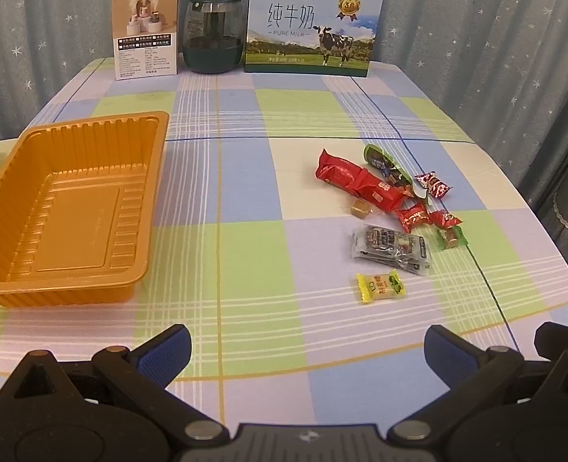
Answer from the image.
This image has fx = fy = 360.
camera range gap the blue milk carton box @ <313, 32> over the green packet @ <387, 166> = 8 inches
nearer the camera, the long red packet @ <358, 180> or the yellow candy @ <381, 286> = the yellow candy
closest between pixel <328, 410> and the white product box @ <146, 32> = pixel <328, 410>
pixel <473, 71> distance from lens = 40 inches
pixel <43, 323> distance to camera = 11 inches
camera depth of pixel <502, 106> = 42 inches
